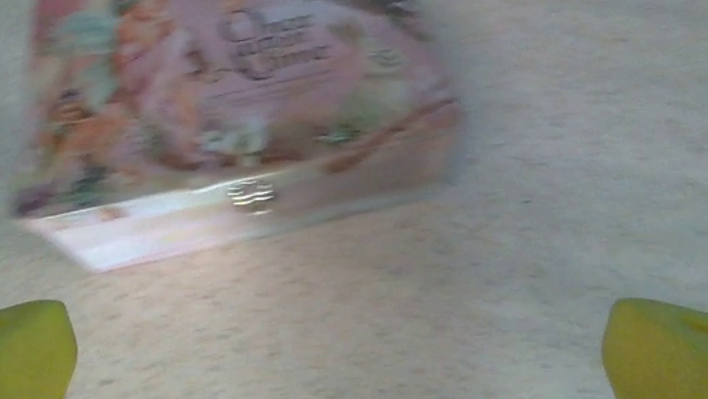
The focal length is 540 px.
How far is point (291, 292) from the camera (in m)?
0.331
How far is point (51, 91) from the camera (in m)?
0.314
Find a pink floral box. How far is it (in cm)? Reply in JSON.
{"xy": [262, 92], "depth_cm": 31.0}
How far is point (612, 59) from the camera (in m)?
0.420
